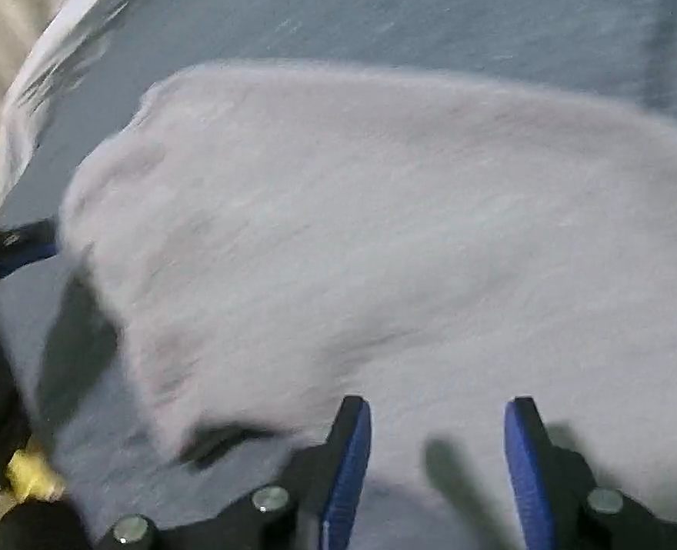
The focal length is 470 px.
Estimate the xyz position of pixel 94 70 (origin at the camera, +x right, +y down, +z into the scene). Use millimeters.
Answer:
(-494, -390, 772)

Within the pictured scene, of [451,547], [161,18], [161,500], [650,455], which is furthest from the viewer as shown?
[161,18]

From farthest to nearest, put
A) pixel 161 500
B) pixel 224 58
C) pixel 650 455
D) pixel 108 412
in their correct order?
pixel 224 58
pixel 108 412
pixel 161 500
pixel 650 455

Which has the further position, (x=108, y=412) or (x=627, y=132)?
(x=108, y=412)

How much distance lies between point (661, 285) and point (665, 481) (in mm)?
74

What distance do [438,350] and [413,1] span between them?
265mm

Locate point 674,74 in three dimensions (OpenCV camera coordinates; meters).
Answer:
(0.161, -0.104, 0.175)

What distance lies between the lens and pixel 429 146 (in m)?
0.239

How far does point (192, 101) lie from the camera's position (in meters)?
0.381

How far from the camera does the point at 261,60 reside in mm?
386

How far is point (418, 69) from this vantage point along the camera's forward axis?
27.6 centimetres

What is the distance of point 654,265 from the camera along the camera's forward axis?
0.149 metres

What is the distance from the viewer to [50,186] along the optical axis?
594mm

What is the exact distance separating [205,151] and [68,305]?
0.221 meters

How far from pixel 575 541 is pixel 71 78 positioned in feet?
3.504

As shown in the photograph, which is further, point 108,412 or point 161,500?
point 108,412

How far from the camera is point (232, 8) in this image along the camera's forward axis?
492 millimetres

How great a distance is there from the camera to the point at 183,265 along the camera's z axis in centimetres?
29.9

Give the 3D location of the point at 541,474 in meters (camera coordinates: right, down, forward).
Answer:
(0.042, 0.043, 0.088)

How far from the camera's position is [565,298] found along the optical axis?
0.556 feet

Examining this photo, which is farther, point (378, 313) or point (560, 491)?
point (378, 313)

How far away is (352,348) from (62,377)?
31.7 cm

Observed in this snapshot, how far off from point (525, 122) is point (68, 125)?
76.2cm
